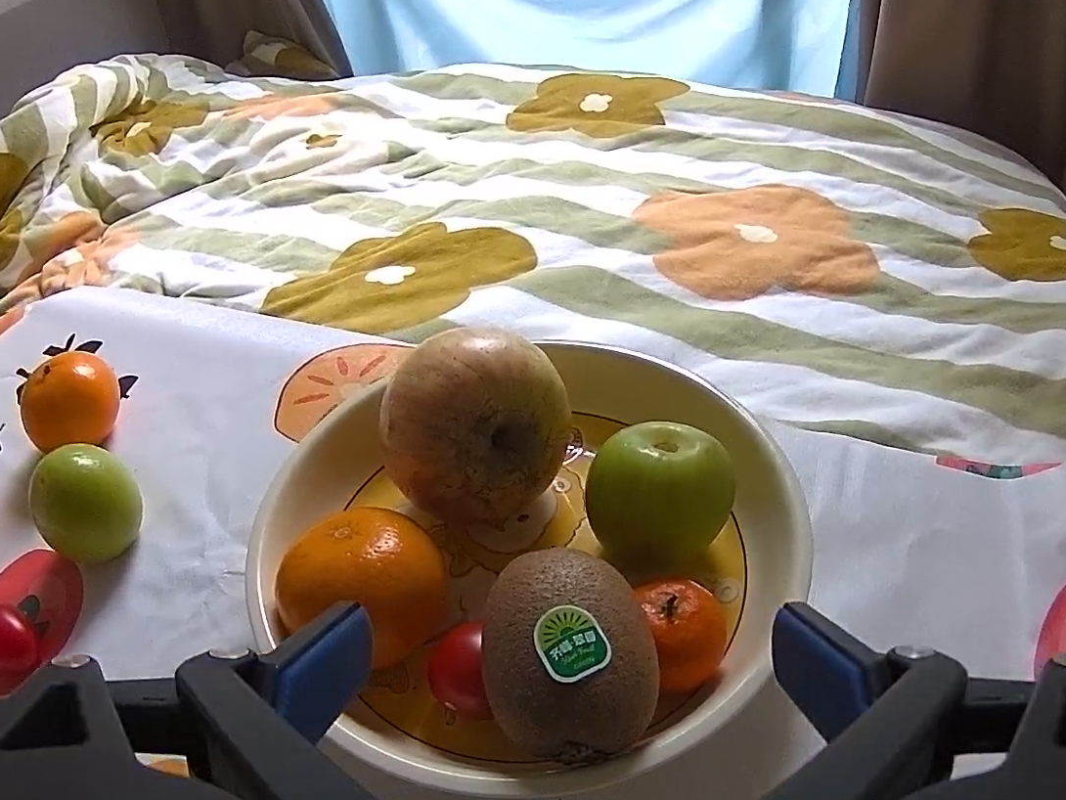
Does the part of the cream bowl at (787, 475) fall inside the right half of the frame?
Yes.
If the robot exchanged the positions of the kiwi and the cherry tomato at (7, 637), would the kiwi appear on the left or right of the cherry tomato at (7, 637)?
Left.
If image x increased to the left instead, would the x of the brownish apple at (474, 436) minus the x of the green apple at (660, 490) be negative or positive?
Positive.
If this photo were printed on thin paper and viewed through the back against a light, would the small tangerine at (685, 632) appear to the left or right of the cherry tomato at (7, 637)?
Left.
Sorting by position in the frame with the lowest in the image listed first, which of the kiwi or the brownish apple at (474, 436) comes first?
The kiwi.
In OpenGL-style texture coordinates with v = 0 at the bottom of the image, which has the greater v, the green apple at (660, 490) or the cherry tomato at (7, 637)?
The green apple.
